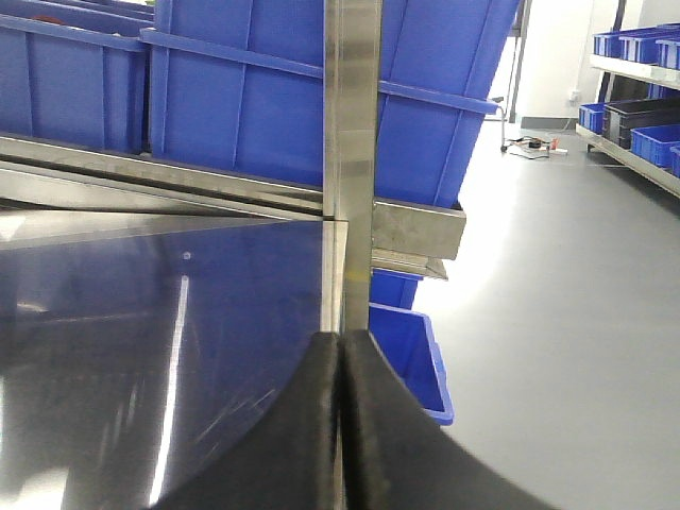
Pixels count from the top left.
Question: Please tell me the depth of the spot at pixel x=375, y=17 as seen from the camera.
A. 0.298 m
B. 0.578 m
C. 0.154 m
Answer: B

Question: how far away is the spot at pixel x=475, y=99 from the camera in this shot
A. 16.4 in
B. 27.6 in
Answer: B

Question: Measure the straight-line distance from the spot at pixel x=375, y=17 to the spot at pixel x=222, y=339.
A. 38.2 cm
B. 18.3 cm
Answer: A

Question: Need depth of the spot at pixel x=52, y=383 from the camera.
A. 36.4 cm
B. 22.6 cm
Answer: A

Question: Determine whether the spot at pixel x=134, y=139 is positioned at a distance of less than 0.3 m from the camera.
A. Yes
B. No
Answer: B

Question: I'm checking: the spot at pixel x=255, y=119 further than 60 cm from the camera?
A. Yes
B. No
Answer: A

